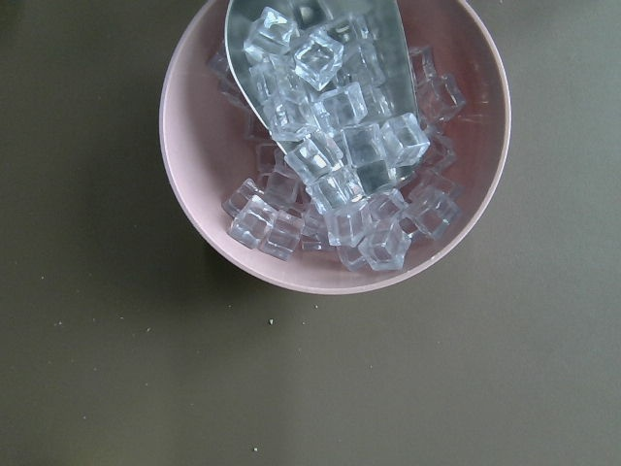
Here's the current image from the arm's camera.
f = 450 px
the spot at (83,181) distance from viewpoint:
36.4 centimetres
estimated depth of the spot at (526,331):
34.1 centimetres
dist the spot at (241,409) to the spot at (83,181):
22.2 centimetres
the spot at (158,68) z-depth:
36.2 centimetres
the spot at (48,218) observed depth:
36.5 centimetres
